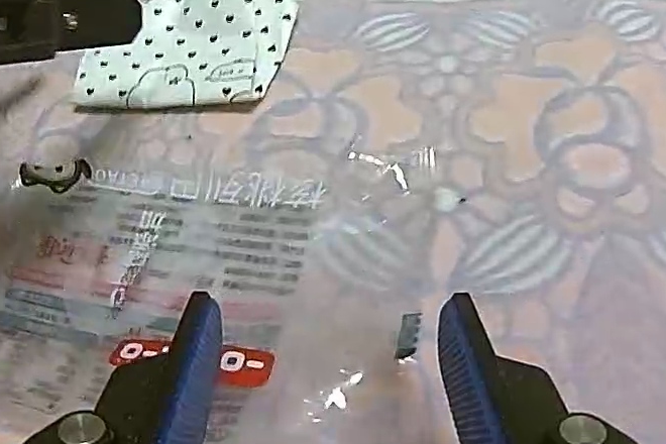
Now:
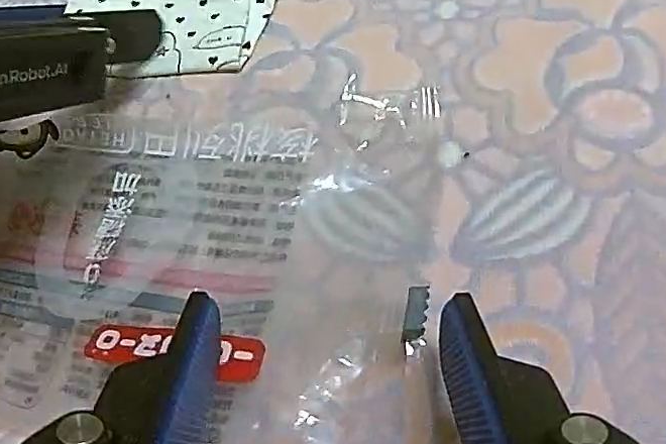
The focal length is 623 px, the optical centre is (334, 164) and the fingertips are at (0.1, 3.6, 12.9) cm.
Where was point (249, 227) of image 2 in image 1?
[262, 263]
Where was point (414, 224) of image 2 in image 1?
[413, 260]
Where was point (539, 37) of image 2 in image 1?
[530, 92]
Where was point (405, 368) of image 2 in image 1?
[403, 382]
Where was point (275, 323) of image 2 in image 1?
[286, 342]
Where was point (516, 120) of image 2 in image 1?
[507, 169]
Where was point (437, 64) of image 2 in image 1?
[437, 116]
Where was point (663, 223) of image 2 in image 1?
[637, 264]
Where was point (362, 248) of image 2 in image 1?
[367, 280]
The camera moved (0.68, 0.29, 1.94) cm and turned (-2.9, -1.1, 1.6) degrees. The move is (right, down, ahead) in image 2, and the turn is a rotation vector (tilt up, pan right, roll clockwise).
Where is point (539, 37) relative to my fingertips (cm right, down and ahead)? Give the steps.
Match in image 1: (530, 92)
Lens distortion: too large to triangulate
Estimated depth ≈ 19.4 cm
Right of the camera ≈ 6.8 cm
Down from the camera ≈ -4.2 cm
Offset = (right, down, depth) - fingertips = (6.8, -4.2, 19.4) - (0.1, 3.6, 12.9) = (6.7, -7.8, 6.5) cm
Would the fingertips close on that exact spot? no
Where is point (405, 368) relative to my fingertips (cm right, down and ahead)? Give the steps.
Match in image 1: (403, 382)
Lens distortion: too large to triangulate
Estimated depth ≈ 13.7 cm
Right of the camera ≈ 1.6 cm
Down from the camera ≈ 4.7 cm
Offset = (right, down, depth) - fingertips = (1.6, 4.7, 13.7) - (0.1, 3.6, 12.9) = (1.5, 1.1, 0.8) cm
Would the fingertips close on that exact spot? maybe
